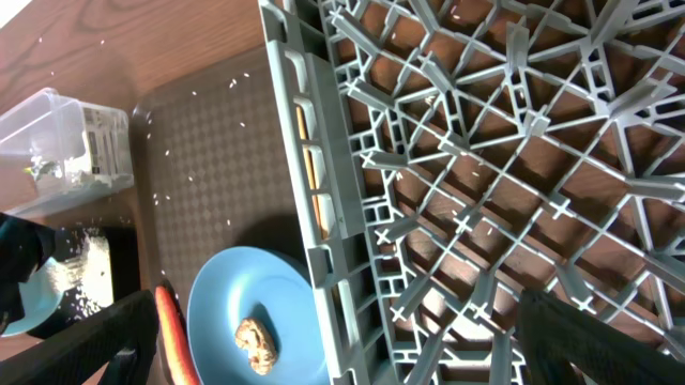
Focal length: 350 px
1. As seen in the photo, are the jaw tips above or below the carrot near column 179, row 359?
Above.
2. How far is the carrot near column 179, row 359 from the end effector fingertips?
0.436 metres.
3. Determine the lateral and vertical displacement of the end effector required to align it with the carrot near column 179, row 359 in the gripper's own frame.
Left 0.204 metres / down 0.305 metres.
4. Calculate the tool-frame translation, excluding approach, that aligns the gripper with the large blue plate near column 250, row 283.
Left 0.102 metres / down 0.190 metres.
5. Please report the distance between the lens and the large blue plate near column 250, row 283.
0.396 metres.
